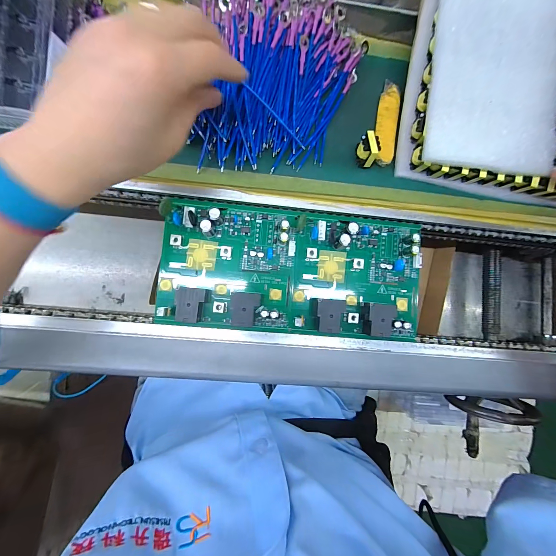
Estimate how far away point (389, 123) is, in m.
0.279
